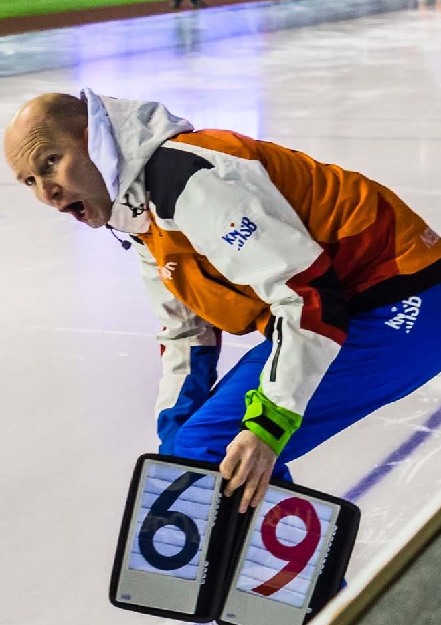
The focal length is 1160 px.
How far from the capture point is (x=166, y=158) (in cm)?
194

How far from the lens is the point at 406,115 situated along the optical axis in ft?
26.4

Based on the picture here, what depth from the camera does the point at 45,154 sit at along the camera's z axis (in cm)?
196

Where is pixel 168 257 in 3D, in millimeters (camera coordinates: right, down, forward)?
(-90, -97, 2026)

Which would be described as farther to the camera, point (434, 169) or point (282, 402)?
point (434, 169)

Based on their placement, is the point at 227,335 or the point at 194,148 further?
the point at 227,335

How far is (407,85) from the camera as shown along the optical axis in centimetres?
957

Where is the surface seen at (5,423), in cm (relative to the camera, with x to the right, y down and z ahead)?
(-60, 31, 321)

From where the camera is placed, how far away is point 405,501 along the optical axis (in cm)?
263

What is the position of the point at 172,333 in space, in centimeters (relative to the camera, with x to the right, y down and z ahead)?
(-10, 4, 238)

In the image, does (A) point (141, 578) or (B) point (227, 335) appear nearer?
(A) point (141, 578)

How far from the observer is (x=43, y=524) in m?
2.59

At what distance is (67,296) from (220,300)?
7.88ft

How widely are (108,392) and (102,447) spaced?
0.44 metres

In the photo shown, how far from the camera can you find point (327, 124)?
7.67m

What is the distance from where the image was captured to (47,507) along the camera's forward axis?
2.67 meters

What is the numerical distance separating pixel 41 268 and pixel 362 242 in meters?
2.81

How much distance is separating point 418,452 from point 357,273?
923 mm

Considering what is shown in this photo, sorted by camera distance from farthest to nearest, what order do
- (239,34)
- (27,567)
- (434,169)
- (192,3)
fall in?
(192,3)
(239,34)
(434,169)
(27,567)

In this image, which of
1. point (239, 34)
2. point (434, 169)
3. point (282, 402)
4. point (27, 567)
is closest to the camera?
point (282, 402)

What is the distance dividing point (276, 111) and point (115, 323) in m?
4.53

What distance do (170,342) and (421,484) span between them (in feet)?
2.41

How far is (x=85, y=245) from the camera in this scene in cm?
509
